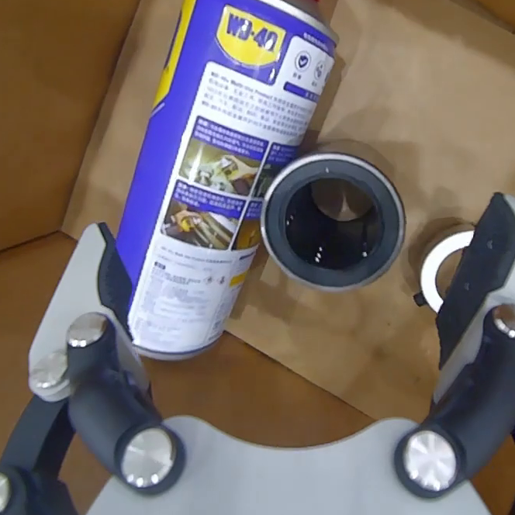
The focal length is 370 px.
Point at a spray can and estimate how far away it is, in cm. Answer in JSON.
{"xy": [250, 57], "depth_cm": 12.3}
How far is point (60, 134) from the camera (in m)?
0.191
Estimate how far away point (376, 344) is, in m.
0.212
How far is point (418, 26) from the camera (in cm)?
17.1
